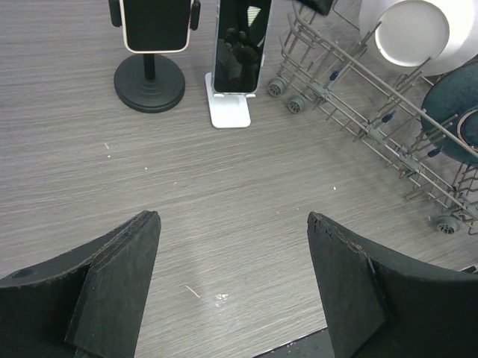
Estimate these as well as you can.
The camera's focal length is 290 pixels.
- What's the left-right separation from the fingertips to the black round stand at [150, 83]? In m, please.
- 0.135 m to the left
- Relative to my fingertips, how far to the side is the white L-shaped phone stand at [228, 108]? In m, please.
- 0.013 m to the left
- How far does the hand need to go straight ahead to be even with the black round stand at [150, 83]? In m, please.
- around 0.333 m
